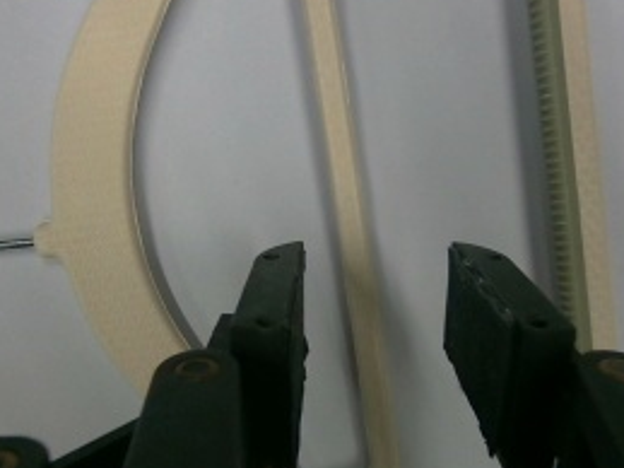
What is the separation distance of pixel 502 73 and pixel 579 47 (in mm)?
19

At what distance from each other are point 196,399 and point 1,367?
0.088 metres

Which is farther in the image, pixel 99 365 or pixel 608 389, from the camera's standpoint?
pixel 99 365

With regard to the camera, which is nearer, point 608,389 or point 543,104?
point 608,389

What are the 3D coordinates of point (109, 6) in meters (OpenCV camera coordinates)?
(-0.045, -0.051, 0.121)

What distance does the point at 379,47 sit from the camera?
0.403ft

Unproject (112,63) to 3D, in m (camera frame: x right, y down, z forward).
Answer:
(-0.045, -0.038, 0.121)

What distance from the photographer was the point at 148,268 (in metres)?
0.124

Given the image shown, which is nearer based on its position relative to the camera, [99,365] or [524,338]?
[524,338]

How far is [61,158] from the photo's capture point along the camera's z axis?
122 millimetres

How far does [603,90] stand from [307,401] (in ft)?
0.340

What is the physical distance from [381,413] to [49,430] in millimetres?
81

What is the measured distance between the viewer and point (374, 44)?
0.123 m

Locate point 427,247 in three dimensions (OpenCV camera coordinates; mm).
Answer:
(28, 3, 125)

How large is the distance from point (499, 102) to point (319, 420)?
8.8 centimetres

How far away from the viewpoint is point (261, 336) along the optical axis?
0.236 ft

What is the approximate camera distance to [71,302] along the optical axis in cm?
12.4

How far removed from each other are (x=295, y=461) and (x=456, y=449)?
0.216 ft

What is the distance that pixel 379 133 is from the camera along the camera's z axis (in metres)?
0.124

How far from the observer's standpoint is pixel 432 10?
0.123 meters

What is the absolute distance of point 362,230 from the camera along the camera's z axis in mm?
124
